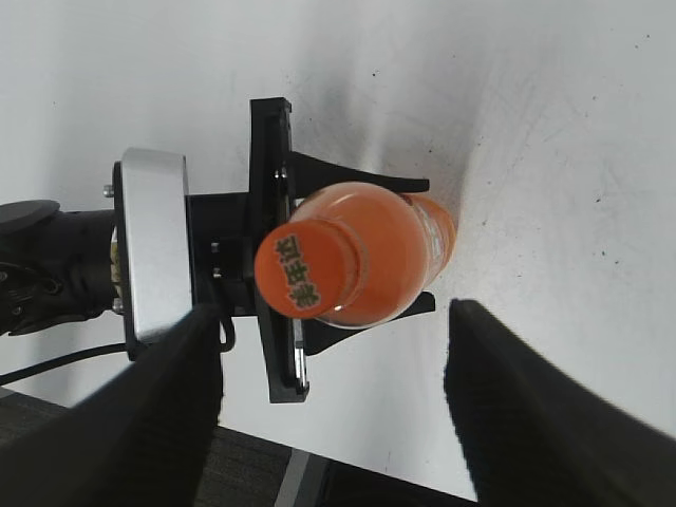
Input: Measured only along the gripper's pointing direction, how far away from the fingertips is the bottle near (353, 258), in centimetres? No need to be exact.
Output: That'd be 4 cm.
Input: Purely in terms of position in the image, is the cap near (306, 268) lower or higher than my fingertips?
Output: The cap near (306, 268) is higher in the image.
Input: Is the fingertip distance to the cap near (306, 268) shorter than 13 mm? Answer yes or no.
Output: no
